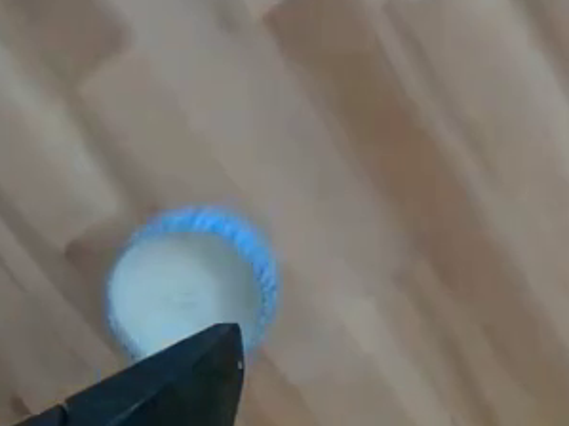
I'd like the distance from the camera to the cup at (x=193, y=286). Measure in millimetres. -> 247 mm
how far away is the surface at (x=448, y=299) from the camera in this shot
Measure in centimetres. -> 26.7 cm
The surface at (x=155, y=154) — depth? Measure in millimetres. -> 268 mm
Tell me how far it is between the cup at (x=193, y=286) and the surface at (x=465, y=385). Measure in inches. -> 5.1 in
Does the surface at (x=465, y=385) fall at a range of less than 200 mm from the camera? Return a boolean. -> false
